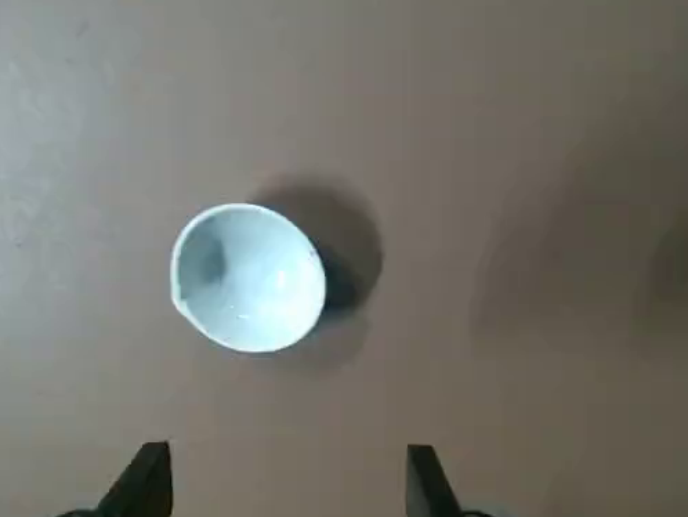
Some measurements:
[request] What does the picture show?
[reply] A small white bowl-like container with a slight spout sits on a plain brownish surface, with two dark gripper fingers at the bottom edge.
[request] From the cup near 249,279, how far is pixel 533,61? [millimeters] A rough figure will do.
[reply] 145 mm.
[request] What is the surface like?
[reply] It is a plain, smooth, brownish-grey surface.
[request] How far is it from pixel 388,33 over to pixel 603,277? [millimeters] A rough figure will do.
[reply] 131 mm.
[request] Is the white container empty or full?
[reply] It looks empty.
